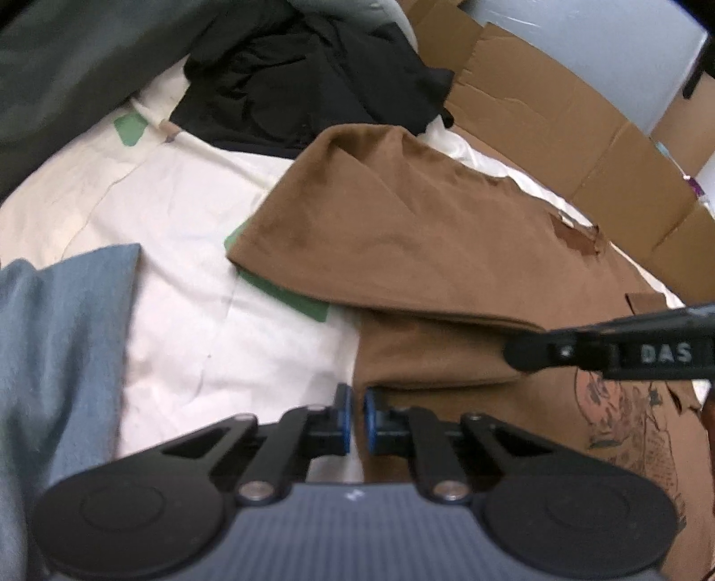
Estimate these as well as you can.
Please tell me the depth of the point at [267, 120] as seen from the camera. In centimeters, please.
Its depth is about 23.3 centimeters.

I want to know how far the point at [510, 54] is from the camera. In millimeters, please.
Its depth is about 394 millimeters.

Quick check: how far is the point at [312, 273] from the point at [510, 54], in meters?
It comes to 0.552 meters.

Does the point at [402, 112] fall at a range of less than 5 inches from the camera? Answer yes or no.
no

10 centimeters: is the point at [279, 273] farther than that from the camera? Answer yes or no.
yes

